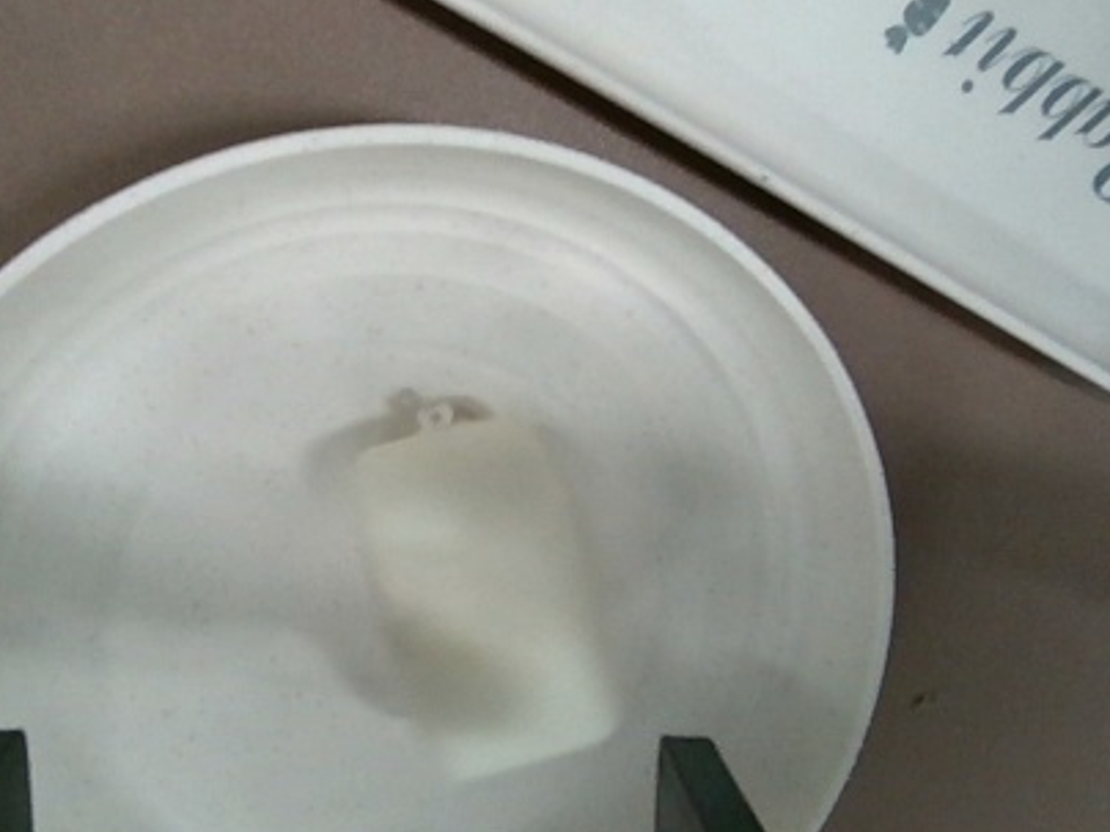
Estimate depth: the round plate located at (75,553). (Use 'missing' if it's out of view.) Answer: ~190 mm
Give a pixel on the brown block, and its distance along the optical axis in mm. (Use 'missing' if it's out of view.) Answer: missing
